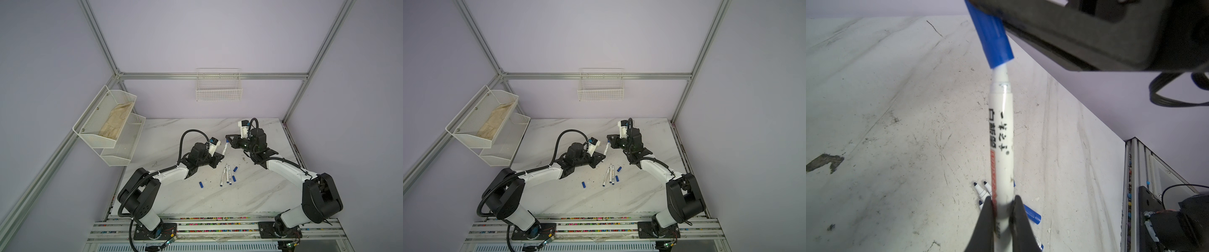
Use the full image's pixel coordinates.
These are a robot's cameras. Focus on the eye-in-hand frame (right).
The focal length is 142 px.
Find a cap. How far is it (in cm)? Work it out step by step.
Pixel: (991, 37)
Endpoints: (977, 35), (1003, 25)
Size in the image = √((1003 − 977)² + (35 − 25)²) = 28 px
Physical size ≈ 1.3 cm
Depth = focal length × physical size ÷ size in the image = 142 × 1.3 ÷ 28 = 6.6 cm
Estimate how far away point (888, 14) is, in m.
0.349
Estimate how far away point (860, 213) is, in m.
0.166
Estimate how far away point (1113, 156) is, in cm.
42.6
